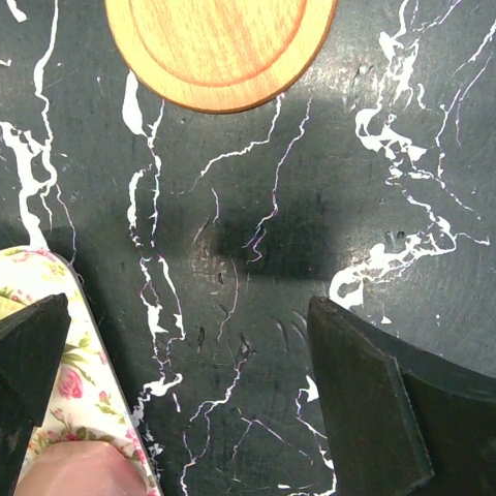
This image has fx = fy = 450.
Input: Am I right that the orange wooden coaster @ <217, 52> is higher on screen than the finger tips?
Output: Yes.
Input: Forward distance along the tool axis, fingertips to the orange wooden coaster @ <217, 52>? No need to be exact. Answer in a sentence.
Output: Depth-wise, along the approach, the orange wooden coaster @ <217, 52> lies in front of the fingers by 9 centimeters.
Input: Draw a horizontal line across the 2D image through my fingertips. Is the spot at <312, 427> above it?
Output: No.
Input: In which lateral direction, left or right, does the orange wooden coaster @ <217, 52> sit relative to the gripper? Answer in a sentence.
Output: Relative to my fingers, the orange wooden coaster @ <217, 52> is on my right.
